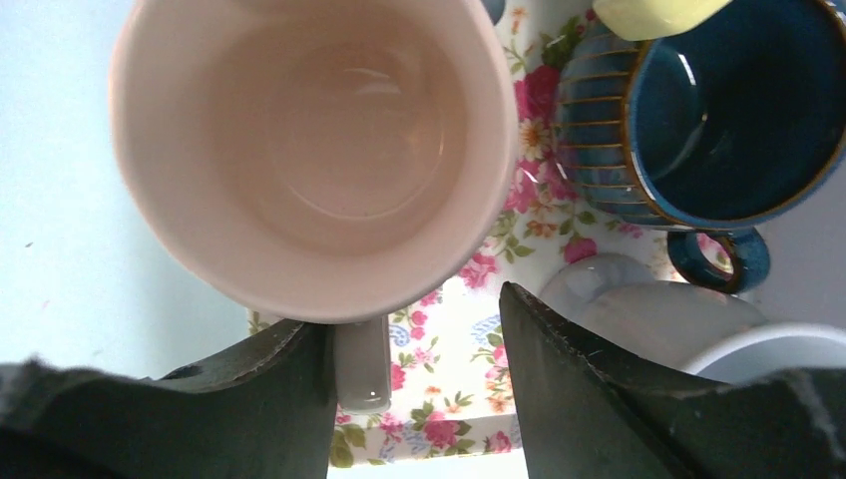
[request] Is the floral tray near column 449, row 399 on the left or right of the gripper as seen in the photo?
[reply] Confirmed: right.
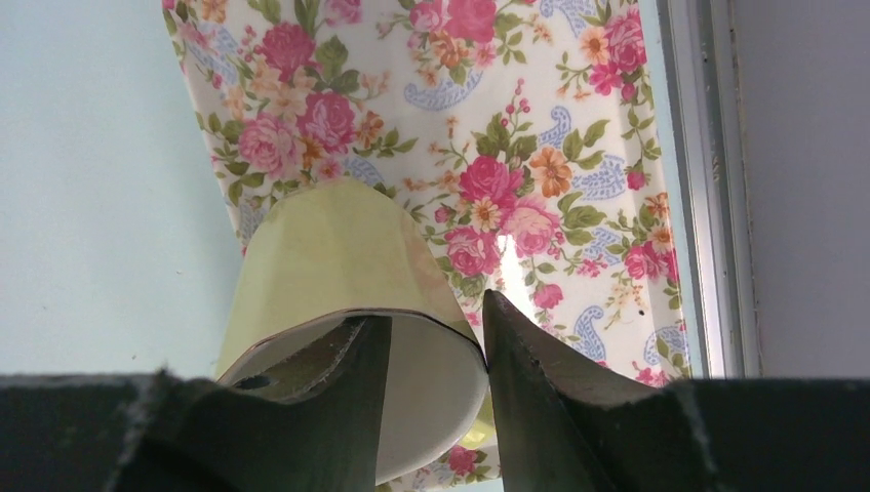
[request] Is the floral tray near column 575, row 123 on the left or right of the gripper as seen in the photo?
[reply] Confirmed: right.
